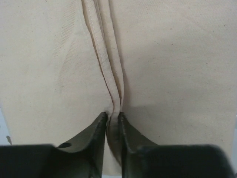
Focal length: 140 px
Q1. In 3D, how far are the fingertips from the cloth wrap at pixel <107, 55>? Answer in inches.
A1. It measures 2in.

